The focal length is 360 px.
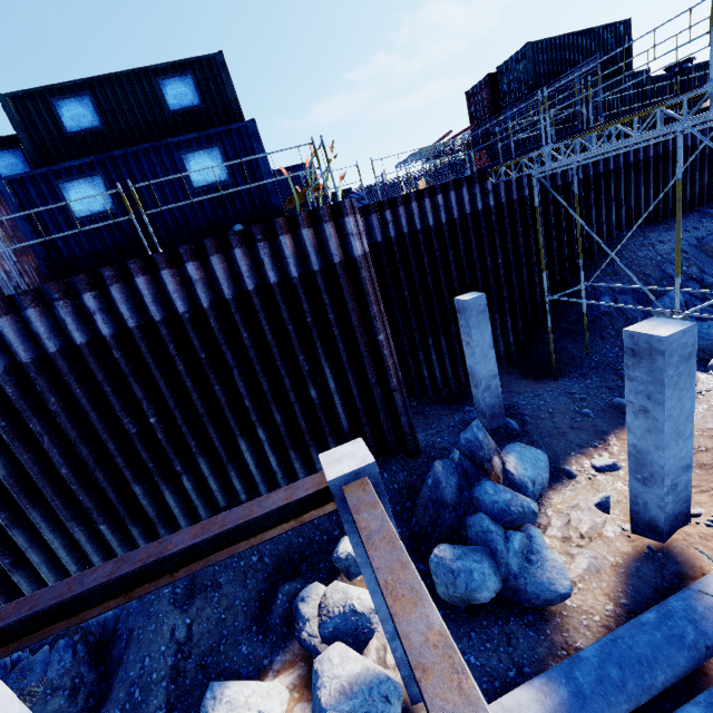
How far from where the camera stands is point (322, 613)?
21.8 ft

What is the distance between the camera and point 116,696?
6.52 metres

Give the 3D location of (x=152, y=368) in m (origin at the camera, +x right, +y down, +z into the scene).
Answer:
(-4.36, 0.25, 7.61)

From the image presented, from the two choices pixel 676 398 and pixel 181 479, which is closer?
pixel 676 398

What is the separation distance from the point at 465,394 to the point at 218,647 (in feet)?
35.7

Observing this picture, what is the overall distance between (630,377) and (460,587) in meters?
4.62

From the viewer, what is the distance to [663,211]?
1538 cm

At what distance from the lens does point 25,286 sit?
28.5ft

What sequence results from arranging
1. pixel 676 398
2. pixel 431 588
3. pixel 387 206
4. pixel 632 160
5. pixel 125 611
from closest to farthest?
pixel 676 398, pixel 431 588, pixel 125 611, pixel 387 206, pixel 632 160

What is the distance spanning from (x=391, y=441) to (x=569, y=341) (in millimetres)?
9265

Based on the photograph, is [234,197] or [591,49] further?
[591,49]

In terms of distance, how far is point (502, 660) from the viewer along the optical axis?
18.9 feet

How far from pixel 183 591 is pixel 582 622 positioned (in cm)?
786

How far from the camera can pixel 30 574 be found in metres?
8.09

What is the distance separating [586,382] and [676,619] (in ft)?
28.3

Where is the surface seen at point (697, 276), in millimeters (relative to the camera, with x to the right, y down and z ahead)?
(13058, -3046, 13633)

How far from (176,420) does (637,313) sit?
52.2 feet

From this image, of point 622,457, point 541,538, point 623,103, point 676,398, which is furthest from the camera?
point 623,103

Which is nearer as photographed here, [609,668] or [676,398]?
[609,668]

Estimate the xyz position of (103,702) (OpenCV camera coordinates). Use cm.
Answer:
(-493, 673, 694)

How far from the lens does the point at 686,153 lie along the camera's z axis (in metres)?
14.8

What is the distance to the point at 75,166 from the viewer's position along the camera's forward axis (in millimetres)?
8391

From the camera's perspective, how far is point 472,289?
13.9 m
